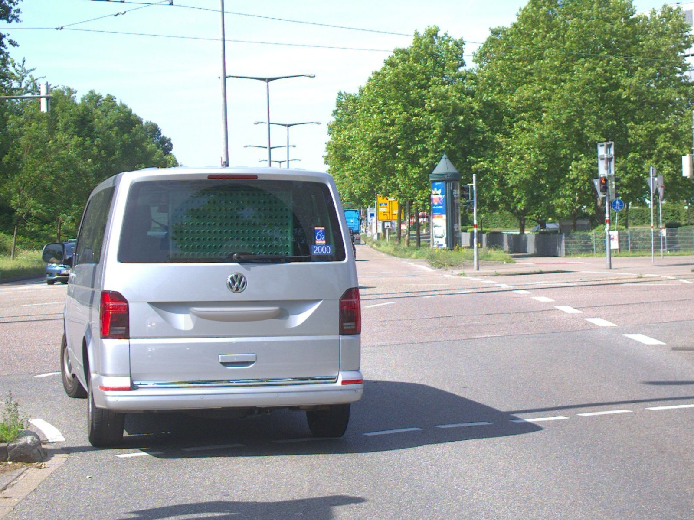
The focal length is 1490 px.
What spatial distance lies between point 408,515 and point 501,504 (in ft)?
1.91

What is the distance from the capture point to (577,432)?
36.9 feet

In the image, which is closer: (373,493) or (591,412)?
(373,493)

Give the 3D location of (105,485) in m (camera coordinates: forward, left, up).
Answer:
(9.07, 1.48, -1.37)

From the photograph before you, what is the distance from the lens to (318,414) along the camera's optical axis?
380 inches

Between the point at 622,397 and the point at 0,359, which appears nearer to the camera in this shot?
the point at 622,397

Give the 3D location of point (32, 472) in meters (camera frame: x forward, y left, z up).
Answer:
(9.54, 2.02, -1.36)

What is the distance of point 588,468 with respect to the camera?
9.64 meters

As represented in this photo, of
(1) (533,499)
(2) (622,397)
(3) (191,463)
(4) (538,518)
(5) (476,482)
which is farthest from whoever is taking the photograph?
(2) (622,397)

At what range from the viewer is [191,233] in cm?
965

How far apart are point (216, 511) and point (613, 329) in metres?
13.8

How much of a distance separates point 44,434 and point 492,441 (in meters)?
3.39

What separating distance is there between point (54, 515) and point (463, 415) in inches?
192

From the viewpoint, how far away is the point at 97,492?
8854 millimetres

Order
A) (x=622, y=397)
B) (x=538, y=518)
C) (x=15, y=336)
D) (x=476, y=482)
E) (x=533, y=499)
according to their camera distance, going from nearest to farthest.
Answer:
1. (x=538, y=518)
2. (x=533, y=499)
3. (x=476, y=482)
4. (x=622, y=397)
5. (x=15, y=336)

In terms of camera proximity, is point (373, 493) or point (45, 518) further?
point (373, 493)

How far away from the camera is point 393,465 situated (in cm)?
970

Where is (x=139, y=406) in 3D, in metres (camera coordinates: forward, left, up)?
(9.41, 1.31, -0.92)

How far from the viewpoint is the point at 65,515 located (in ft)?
26.5

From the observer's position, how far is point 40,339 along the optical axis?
21.4 metres

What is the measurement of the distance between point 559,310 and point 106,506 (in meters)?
17.6

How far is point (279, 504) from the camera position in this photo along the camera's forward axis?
27.4 ft

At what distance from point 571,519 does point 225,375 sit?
8.48ft
